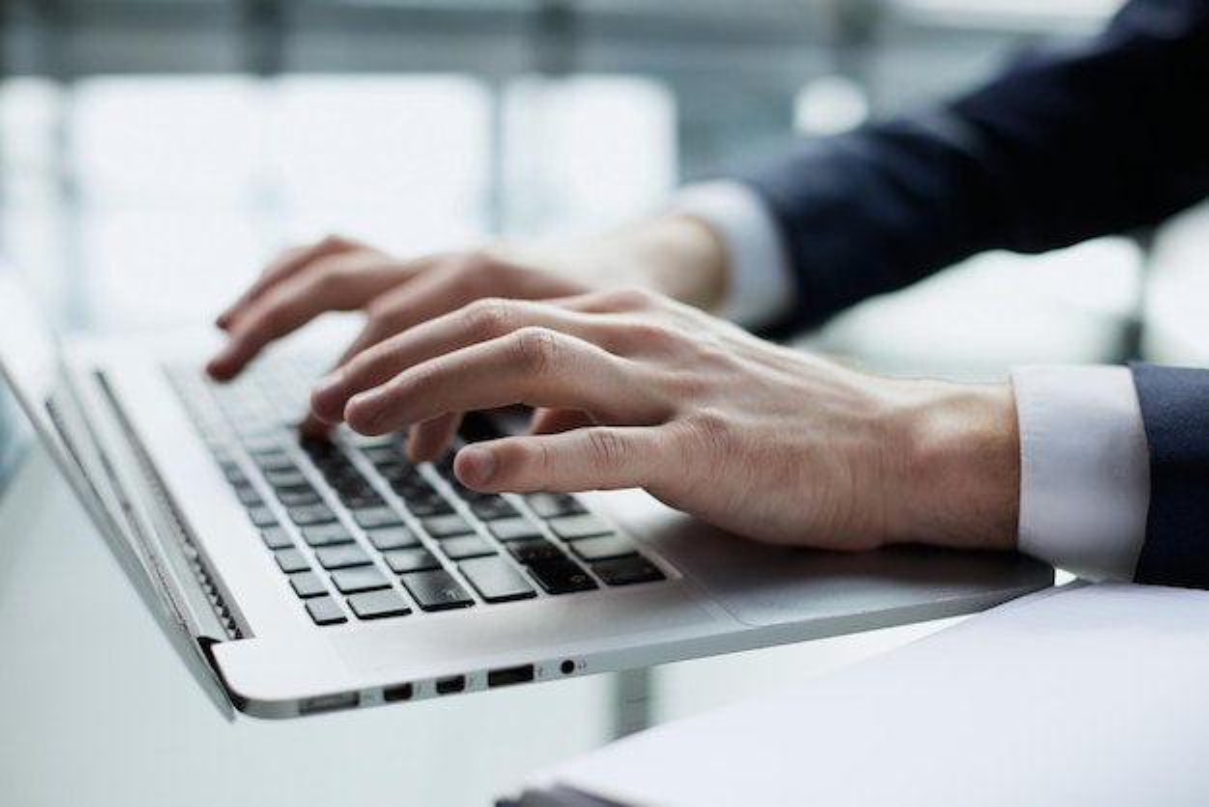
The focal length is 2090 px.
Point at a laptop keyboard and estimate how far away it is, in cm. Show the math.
Pixel: (393, 512)
Edge pixels: (168, 377), (663, 578)
Apparent size = sqrt((663 - 168)**2 + (578 - 377)**2) = 534 px
Actual size ~ 17.0 cm
Distance = focal length * actual size / apparent size = 2090 * 17.0 / 534 = 66.5 cm
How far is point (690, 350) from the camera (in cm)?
67.5
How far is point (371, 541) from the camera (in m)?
0.648
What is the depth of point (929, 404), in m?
0.678
